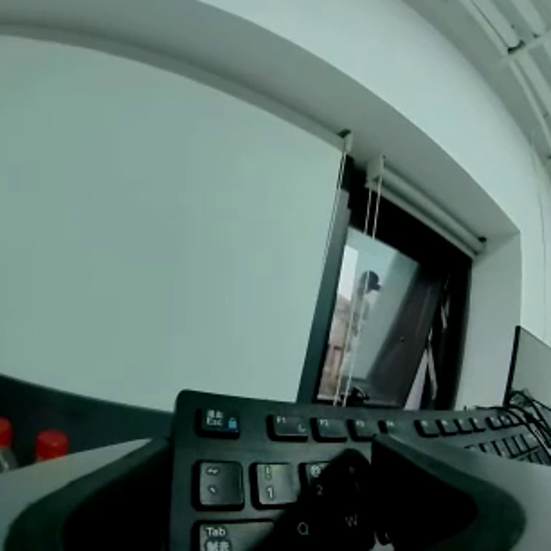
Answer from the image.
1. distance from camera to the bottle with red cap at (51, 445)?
196 mm
